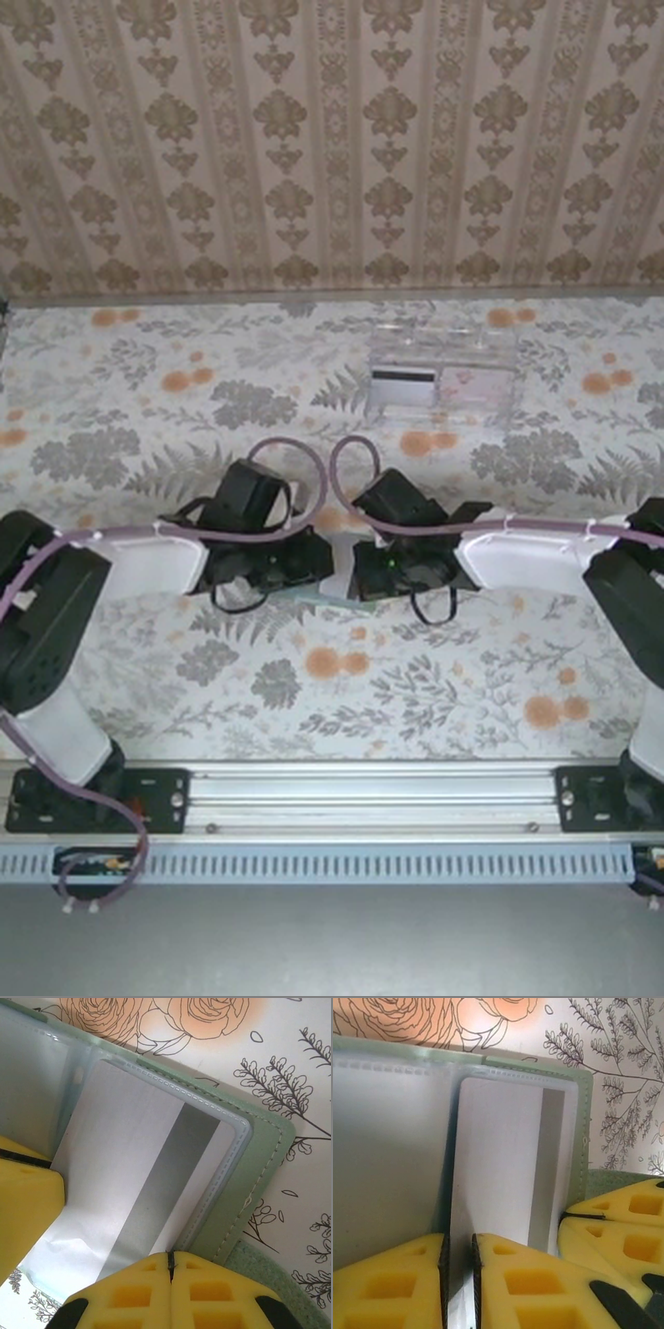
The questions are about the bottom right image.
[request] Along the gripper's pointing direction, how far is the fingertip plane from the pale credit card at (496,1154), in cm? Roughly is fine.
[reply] approximately 2 cm
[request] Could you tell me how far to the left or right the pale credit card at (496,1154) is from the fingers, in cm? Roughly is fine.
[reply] right by 1 cm
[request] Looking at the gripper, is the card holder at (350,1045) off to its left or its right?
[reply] left
